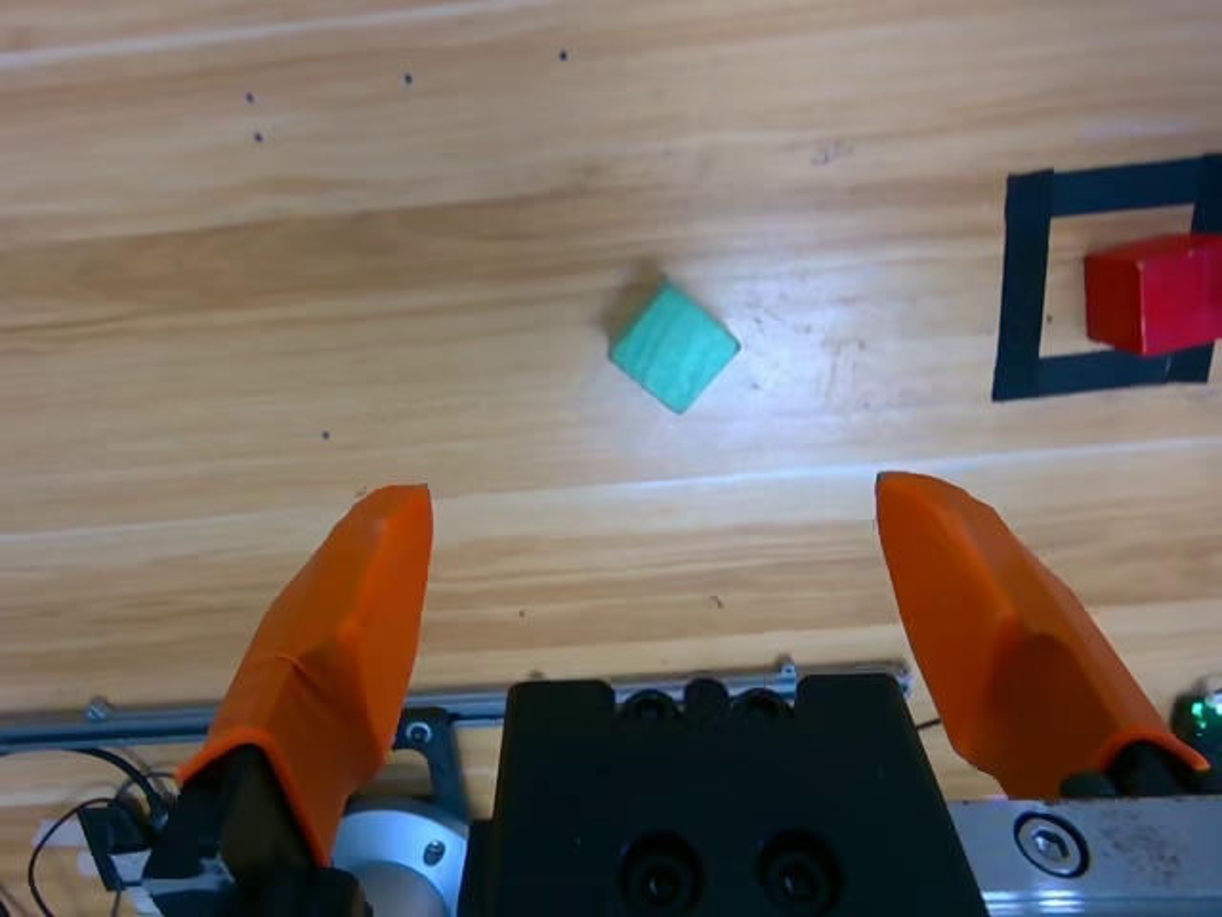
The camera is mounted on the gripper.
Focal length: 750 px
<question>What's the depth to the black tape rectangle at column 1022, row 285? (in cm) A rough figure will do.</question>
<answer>The camera is 34 centimeters from the black tape rectangle at column 1022, row 285.</answer>
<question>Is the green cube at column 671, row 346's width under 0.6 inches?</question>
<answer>No</answer>
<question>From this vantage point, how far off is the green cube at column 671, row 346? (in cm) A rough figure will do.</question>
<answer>The green cube at column 671, row 346 sits about 31 centimeters away.</answer>
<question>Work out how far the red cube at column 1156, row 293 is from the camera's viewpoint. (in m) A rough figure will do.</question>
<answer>0.30 meters or so.</answer>
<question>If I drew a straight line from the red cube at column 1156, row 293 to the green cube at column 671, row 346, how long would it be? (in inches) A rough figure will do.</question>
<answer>roughly 8 inches</answer>
